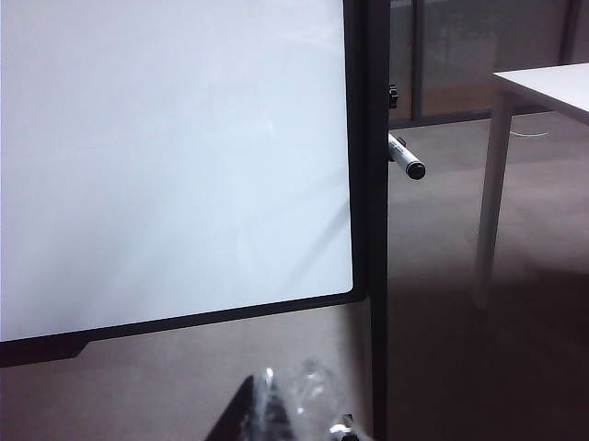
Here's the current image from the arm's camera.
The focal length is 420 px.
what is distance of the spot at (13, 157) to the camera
38.4 cm
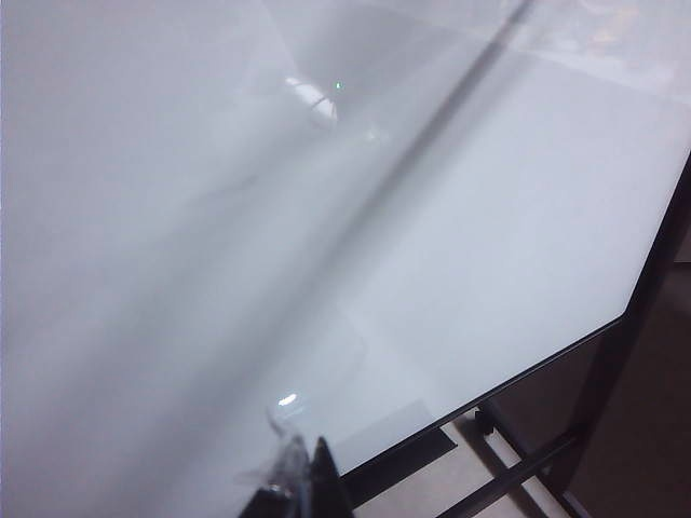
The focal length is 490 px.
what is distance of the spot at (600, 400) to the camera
84.8 cm
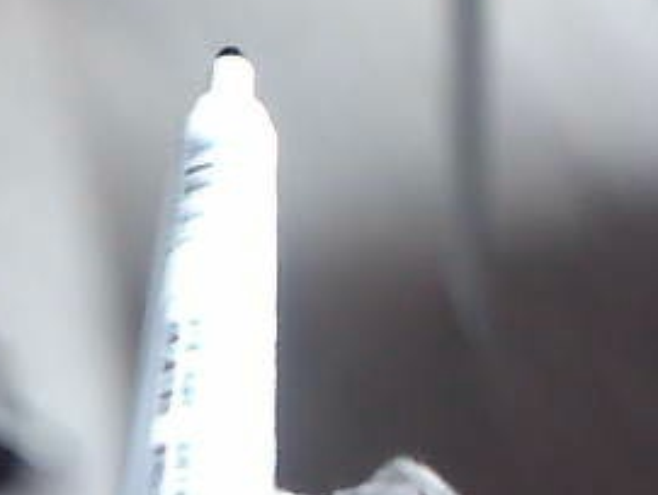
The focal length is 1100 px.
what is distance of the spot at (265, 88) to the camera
175.1 cm
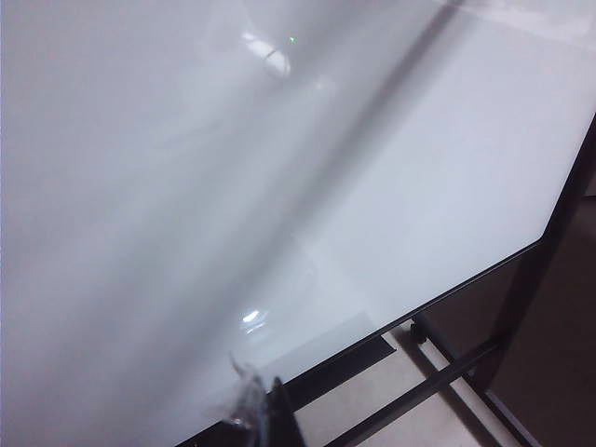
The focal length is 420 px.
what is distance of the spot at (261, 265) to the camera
39.1 cm
